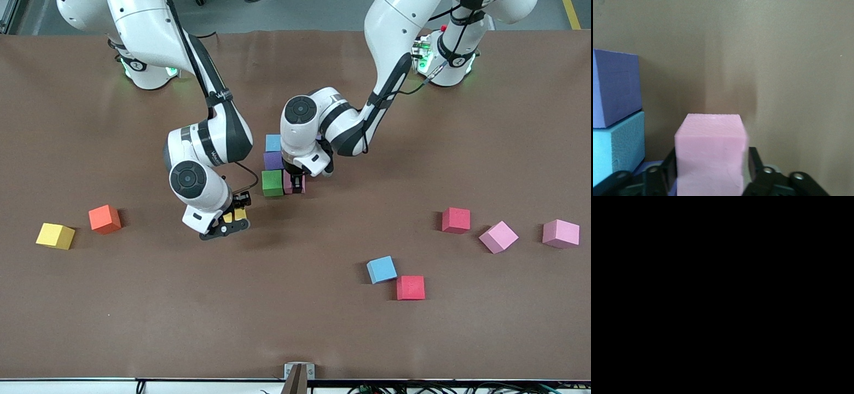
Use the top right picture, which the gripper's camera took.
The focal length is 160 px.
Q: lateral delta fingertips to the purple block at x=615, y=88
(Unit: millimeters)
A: left by 83 millimetres
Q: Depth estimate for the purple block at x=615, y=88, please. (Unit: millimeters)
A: 135 millimetres
